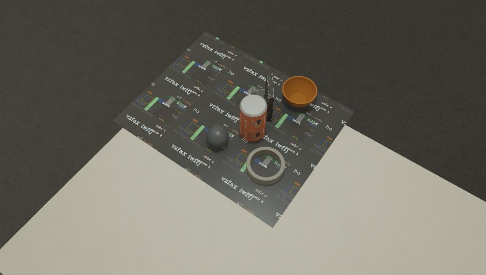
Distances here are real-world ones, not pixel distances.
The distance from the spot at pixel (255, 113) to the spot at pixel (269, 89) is 93 mm.
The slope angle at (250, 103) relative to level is 0°.
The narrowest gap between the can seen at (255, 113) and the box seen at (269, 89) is 15 mm.
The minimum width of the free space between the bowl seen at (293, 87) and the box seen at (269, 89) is 29 mm.
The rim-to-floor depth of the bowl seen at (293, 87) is 42 mm.
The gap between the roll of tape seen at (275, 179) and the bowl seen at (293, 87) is 137 mm.
